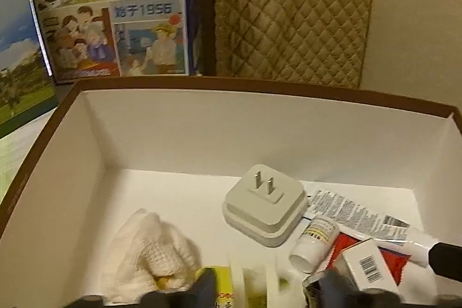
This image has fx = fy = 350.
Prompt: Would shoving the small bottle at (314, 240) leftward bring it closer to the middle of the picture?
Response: yes

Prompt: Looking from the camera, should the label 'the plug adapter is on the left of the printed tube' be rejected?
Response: no

